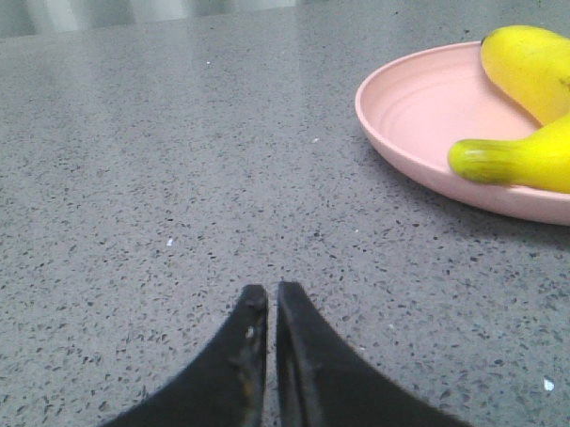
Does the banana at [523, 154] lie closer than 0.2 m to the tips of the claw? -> yes
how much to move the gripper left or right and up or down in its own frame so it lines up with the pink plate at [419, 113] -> right 9.9 cm, up 2.3 cm
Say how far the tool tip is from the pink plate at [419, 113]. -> 22.7 cm
